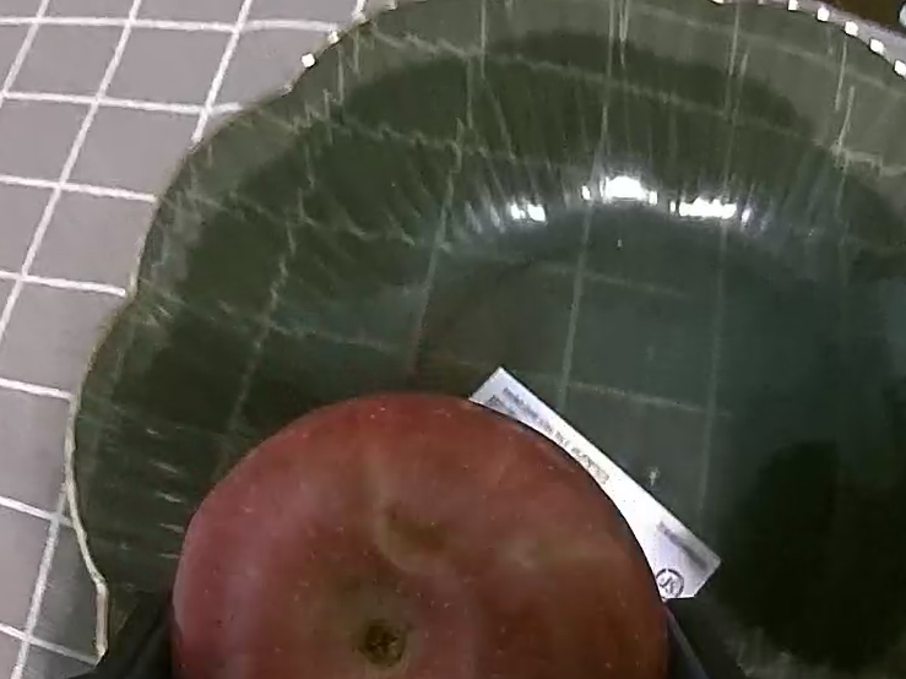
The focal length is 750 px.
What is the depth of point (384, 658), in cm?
8.9
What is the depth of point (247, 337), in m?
0.18
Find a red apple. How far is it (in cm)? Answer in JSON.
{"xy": [422, 620], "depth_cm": 8.8}
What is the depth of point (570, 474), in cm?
9.9
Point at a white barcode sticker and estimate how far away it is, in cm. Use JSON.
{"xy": [681, 560], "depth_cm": 17.2}
